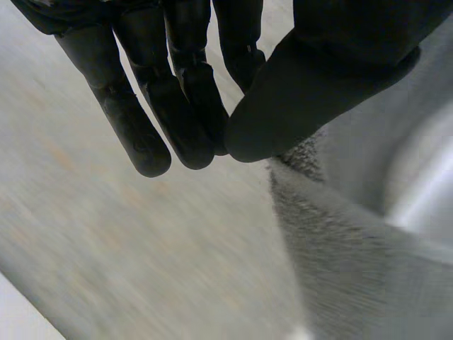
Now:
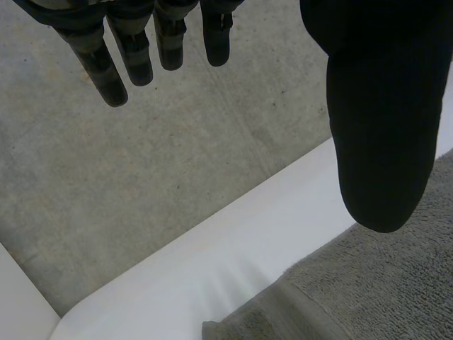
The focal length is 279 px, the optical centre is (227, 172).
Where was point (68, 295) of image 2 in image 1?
out of view
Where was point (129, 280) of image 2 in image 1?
out of view
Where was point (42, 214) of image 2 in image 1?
out of view
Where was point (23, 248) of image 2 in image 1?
out of view
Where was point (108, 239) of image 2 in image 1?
out of view
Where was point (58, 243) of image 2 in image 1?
out of view
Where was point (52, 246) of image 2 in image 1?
out of view
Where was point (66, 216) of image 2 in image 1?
out of view
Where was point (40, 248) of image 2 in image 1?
out of view
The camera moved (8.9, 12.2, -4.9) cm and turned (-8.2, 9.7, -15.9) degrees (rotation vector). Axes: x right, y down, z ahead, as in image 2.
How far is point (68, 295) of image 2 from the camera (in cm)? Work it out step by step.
Same point in image 1: out of view, so can't triangulate
Depth by eye ≈ 59.7 cm
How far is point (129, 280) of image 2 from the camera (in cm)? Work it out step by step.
Same point in image 1: out of view, so can't triangulate
Depth by eye ≈ 56.7 cm
